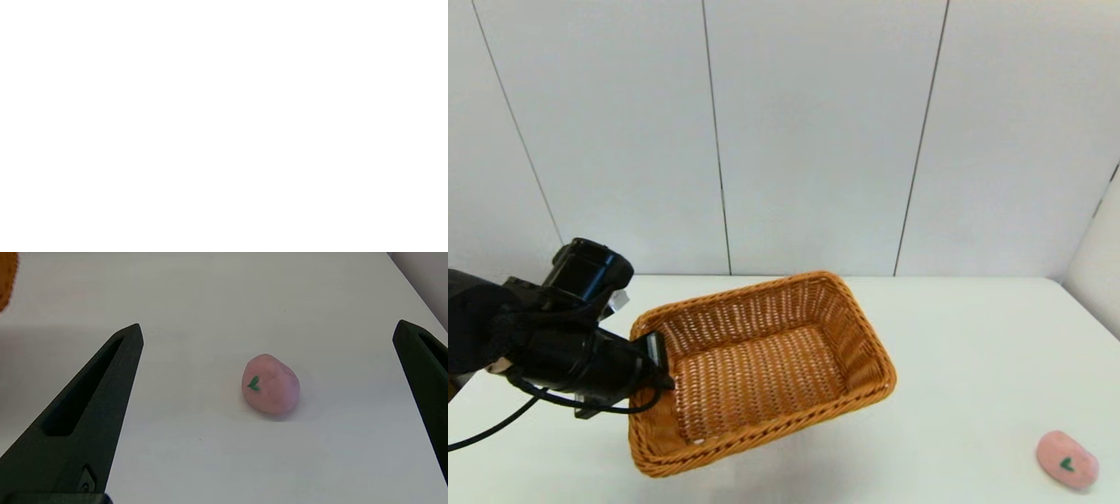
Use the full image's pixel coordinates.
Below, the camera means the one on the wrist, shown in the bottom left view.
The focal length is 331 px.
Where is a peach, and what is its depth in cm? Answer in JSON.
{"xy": [270, 383], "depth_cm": 33.2}
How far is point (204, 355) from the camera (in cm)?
43.4
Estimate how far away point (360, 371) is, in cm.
40.3
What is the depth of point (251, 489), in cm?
29.1
